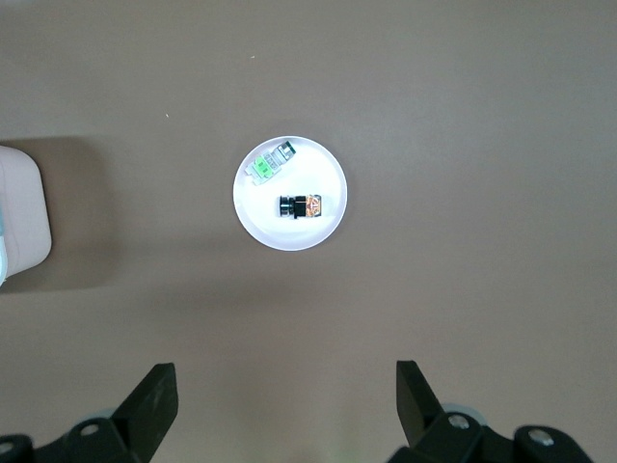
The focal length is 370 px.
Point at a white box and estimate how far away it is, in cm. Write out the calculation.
Pixel: (26, 236)
Edges: (25, 154), (25, 269)
Size in the image = 269 - 154 = 115 px
Real size ≈ 18.2 cm
Distance from the camera = focal length * real size / size in the image = 370 * 18.2 / 115 = 58.6 cm
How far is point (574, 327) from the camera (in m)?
0.648
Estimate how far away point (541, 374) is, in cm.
66.0
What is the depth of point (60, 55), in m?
0.592
